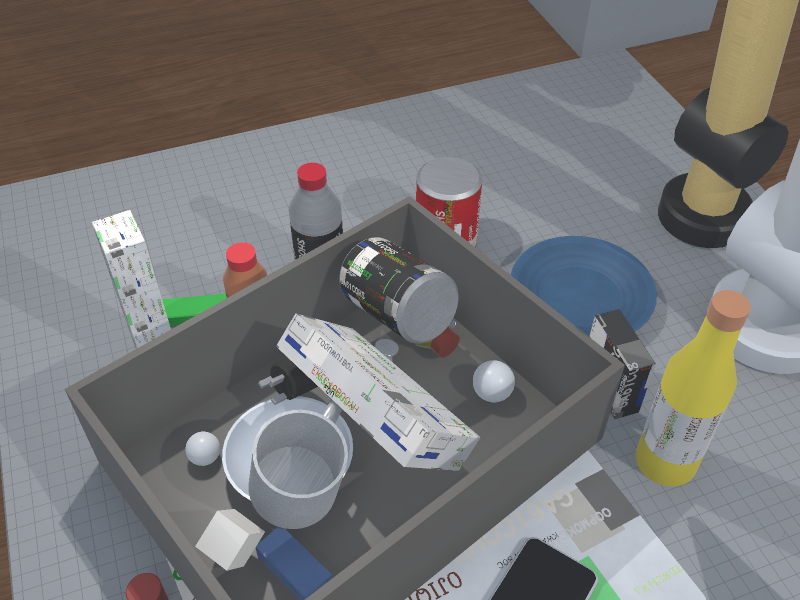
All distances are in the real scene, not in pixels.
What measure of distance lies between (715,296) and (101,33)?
9.315ft

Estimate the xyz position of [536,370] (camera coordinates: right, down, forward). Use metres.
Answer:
(0.140, 0.072, 0.911)

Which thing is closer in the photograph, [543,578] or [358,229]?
[543,578]

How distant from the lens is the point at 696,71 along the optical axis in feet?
9.583

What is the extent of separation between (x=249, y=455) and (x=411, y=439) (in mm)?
207

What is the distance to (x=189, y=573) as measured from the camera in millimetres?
716

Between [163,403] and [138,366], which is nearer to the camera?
[138,366]

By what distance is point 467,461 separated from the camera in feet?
2.854

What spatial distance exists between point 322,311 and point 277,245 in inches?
6.15

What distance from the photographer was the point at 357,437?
88.8 cm

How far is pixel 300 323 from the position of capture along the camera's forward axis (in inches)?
32.57

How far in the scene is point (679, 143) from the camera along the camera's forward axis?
3.392ft

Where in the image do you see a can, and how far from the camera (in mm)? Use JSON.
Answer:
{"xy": [399, 289], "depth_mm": 834}

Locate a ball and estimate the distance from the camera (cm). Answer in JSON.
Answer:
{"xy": [493, 381], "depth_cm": 88.8}

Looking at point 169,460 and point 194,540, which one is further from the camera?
point 169,460

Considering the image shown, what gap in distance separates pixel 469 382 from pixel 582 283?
200 mm

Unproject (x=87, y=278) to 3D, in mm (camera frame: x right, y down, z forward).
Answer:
(-366, -25, 1041)

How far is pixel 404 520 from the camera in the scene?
82.7 centimetres

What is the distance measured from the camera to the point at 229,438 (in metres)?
0.855
